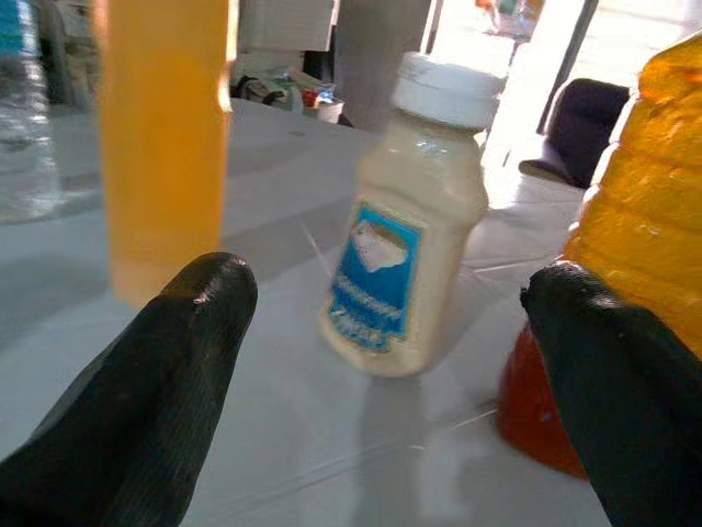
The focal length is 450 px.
- sensor-to-white bottle @ (412,219) distance (cm): 16.5
- 3D distance between point (161,318) and the white bottle @ (412,219) (cm): 11.2
- point (385,336) distance from viewpoint (cm): 18.6
